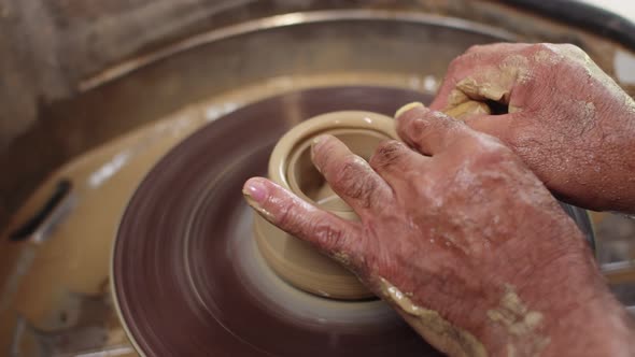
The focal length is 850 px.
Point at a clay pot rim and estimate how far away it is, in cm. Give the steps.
Location: (319, 129)
Edges: (268, 167), (389, 116)
Apparent size = sqrt((389 - 268)^2 + (167 - 116)^2) = 131 px
True size ≈ 9.7 cm
Distance from the camera = focal length * true size / apparent size = 850 * 9.7 / 131 = 62.9 cm
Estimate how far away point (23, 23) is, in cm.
78.7
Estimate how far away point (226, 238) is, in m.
0.643
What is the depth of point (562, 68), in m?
0.589
